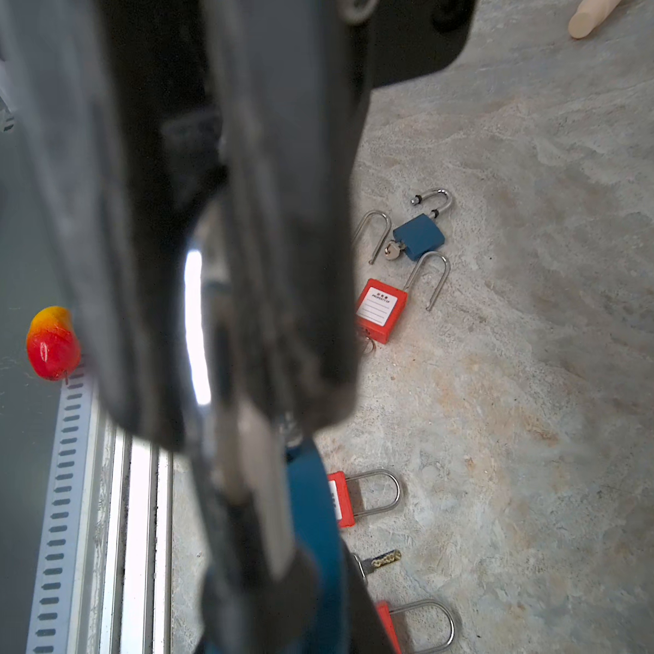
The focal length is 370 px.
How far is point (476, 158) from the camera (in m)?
0.39
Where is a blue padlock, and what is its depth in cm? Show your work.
Location: (419, 237)
Edge pixels: (410, 220), (445, 240)
Size in pixels = √((445 − 410)² + (240 − 220)²) = 40 px
Actual size ≈ 3.9 cm
Distance = focal length × actual size / size in pixels = 370 × 3.9 / 40 = 36.1 cm
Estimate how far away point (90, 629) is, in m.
0.31
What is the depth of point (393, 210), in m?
0.39
